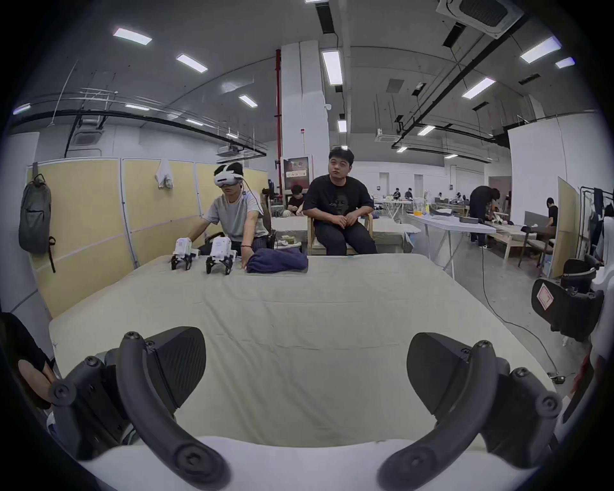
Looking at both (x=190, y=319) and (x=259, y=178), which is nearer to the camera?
(x=190, y=319)

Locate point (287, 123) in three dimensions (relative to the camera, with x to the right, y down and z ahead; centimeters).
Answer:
(-45.2, -284.5, 359.6)

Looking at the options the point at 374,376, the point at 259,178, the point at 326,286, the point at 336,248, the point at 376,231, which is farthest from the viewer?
the point at 259,178

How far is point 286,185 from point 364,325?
12.192 feet

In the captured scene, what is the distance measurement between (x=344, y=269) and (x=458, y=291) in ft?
1.80

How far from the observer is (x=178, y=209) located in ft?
5.32

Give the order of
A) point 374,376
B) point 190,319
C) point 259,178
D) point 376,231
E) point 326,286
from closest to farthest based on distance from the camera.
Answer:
point 374,376 < point 190,319 < point 326,286 < point 376,231 < point 259,178

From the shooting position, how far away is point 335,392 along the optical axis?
0.954 ft

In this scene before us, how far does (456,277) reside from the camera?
1.63m

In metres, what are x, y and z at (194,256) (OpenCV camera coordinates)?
(-0.792, 0.074, 1.129)

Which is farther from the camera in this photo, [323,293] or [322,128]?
[322,128]

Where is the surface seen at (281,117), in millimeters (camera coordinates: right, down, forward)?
(-602, -3039, 3570)

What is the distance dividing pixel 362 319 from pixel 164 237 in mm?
1877

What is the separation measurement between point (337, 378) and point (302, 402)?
0.308 ft

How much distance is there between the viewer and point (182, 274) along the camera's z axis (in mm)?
889

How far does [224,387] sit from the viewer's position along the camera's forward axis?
294 mm

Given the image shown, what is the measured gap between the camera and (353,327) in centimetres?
48.9

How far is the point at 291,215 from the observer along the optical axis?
3.38 m

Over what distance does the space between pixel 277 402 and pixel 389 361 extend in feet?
0.89

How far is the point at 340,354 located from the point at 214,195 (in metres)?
2.42

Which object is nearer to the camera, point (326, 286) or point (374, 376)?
point (374, 376)

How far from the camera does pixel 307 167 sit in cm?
365.7

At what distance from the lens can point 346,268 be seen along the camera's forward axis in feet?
2.95
